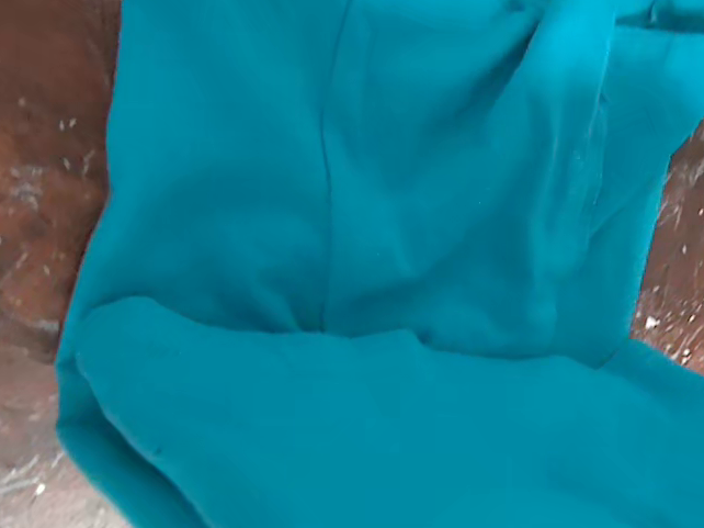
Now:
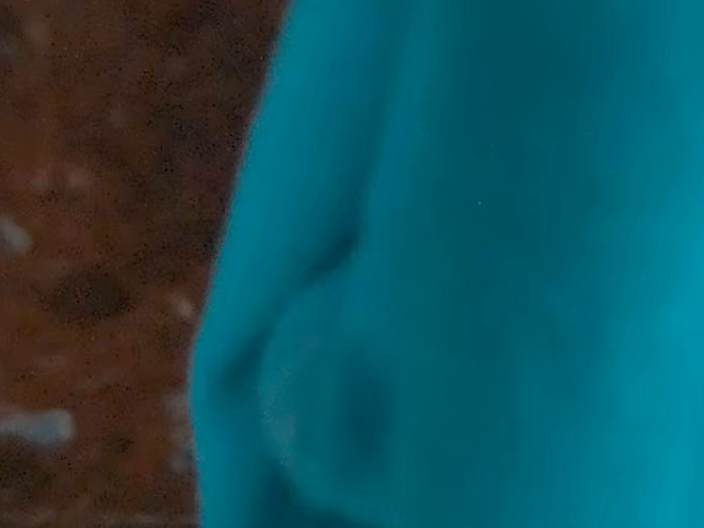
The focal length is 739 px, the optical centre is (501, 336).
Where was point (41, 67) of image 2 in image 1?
[54, 228]
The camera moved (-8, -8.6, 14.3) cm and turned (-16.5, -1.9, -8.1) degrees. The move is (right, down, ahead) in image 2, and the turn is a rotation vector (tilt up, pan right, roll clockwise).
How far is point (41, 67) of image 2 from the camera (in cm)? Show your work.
Match in image 1: (54, 228)
Lens distortion: small, but non-square pixels can throw off triangulation
Estimated depth: about 4.4 cm
